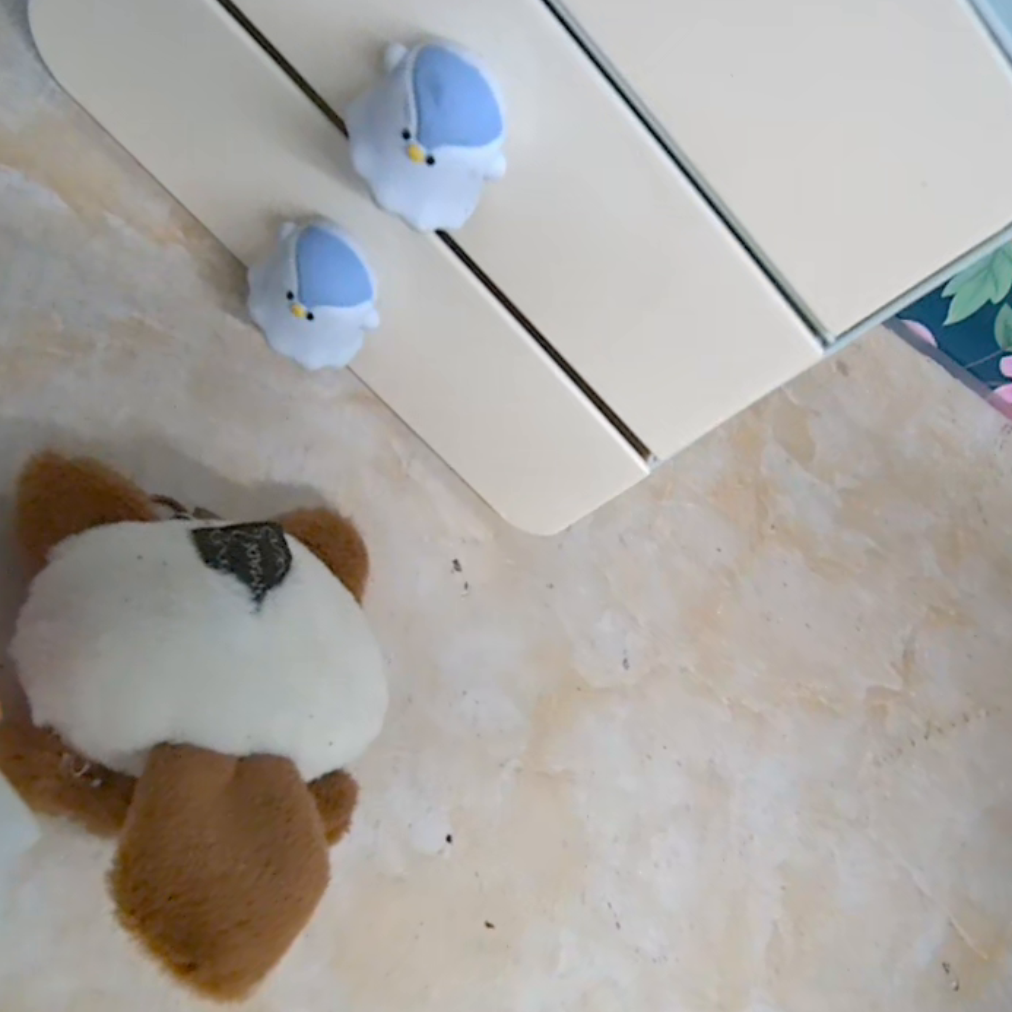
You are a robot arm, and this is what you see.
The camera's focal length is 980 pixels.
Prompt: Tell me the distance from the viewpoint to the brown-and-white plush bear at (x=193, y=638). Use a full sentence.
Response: The range from the camera to the brown-and-white plush bear at (x=193, y=638) is 186 mm.

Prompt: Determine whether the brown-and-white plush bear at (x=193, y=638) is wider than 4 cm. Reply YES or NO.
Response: YES

